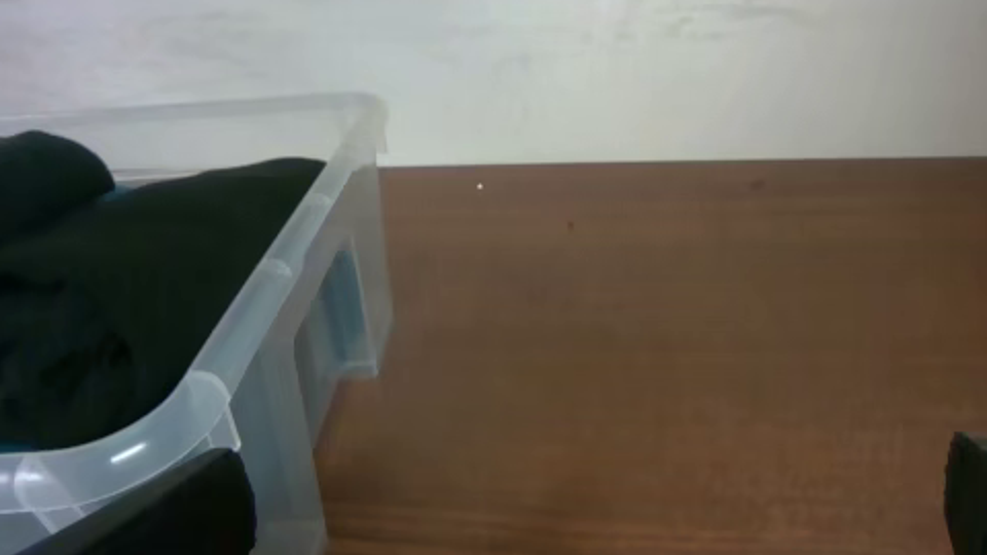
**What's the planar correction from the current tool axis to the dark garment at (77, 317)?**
Left: 147 mm, down: 32 mm.

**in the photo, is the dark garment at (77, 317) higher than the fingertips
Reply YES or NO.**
YES.

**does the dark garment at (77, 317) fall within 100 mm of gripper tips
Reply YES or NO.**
NO.

